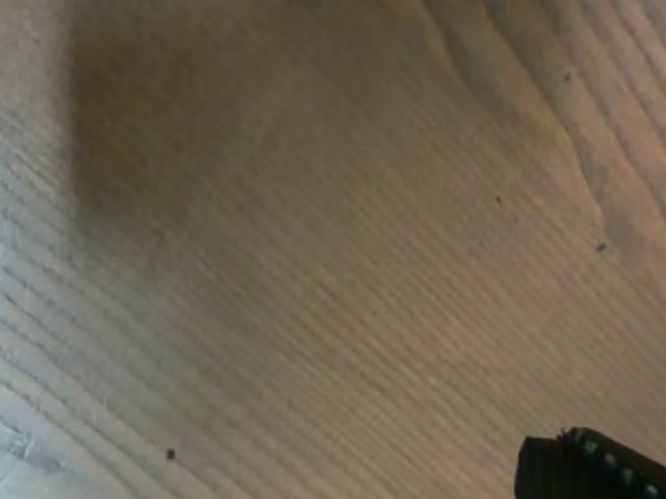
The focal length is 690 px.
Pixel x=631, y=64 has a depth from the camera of 260 mm.
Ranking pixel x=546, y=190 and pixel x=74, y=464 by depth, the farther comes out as pixel x=546, y=190.
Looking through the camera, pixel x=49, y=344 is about 201 mm away.
